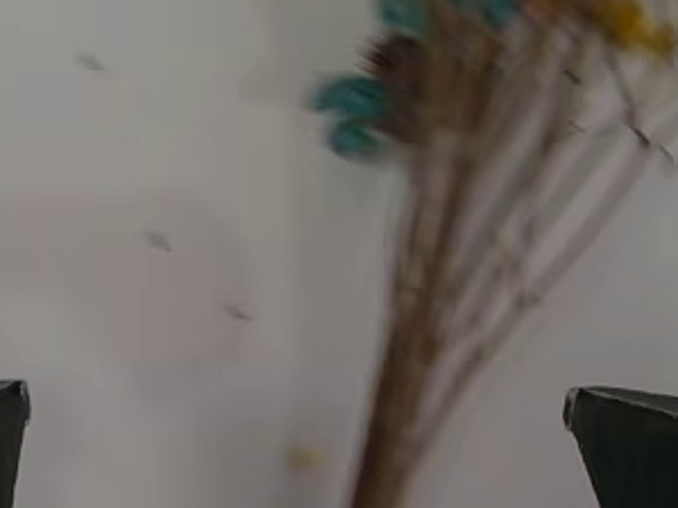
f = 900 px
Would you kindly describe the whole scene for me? A bunch of thin brown stems rises from the bottom of the picture and fans out toward the top, where there are blurry teal, dark brown and yellow parts. The background is pale and plain, with a few small dark marks on the left. Two dark gripper tips show at the lower left and lower right edges.
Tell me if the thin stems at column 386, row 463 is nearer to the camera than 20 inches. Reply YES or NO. YES.
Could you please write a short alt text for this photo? A blurry view of a bundle of brown stems with teal and yellow decorations against a pale background, with dark gripper tips at the lower edges.
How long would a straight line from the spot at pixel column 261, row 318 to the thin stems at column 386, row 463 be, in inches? 1.7
